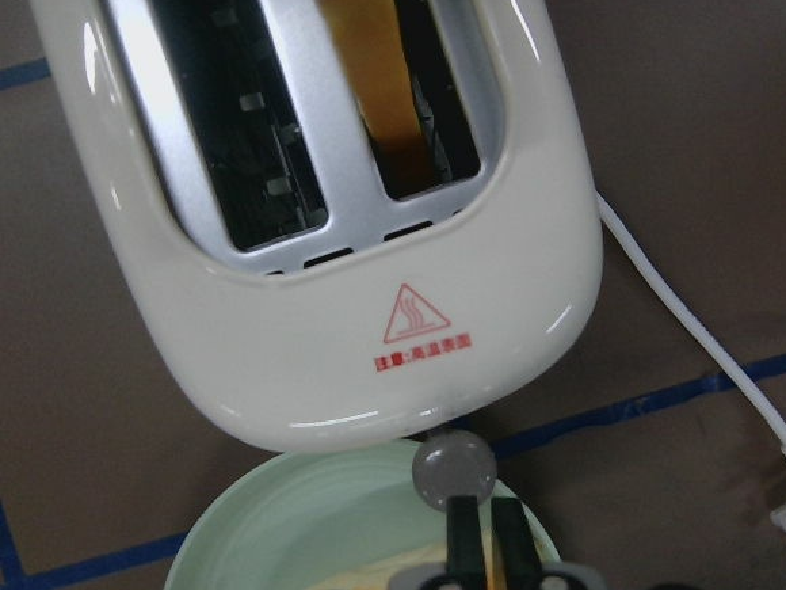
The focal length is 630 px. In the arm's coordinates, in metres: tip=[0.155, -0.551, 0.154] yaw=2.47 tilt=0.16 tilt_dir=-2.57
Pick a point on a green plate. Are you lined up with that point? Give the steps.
Green plate: pixel (305, 518)
Going straight down, the gripper lands at: (446, 436)
Error right in the image ≈ -0.071 m
Error up in the image ≈ -0.038 m
Image right, in the arm's axes = (cos(yaw), sin(yaw)) = (cos(2.47), sin(2.47)) = (-0.783, 0.622)
Image up, in the arm's axes = (-sin(yaw), cos(yaw)) = (-0.622, -0.783)
Move = error right × image right + error up × image up = -0.071 × (-0.783, 0.622) + (-0.038) × (-0.622, -0.783) = (0.079, -0.014) m
New position = tip + move = (0.155, -0.551) + (0.079, -0.014) = (0.234, -0.565) m
Length of the move = √(0.079² + (-0.014)²) = 0.080 m
Lined up (within 0.02 m)? 0.080 ≥ 0.02, so no
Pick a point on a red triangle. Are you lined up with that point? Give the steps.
Red triangle: pixel (416, 316)
Going straight down, the gripper lands at: (446, 436)
Error right in the image ≈ -0.015 m
Error up in the image ≈ 0.056 m
Image right, in the arm's axes = (cos(yaw), sin(yaw)) = (cos(2.47), sin(2.47)) = (-0.783, 0.622)
Image up, in the arm's axes = (-sin(yaw), cos(yaw)) = (-0.622, -0.783)
Move = error right × image right + error up × image up = -0.015 × (-0.783, 0.622) + 0.056 × (-0.622, -0.783) = (-0.023, -0.053) m
New position = tip + move = (0.155, -0.551) + (-0.023, -0.053) = (0.132, -0.604) m
Length of the move = √((-0.023)² + (-0.053)²) = 0.058 m
Lined up (within 0.02 m)? 0.058 ≥ 0.02, so no
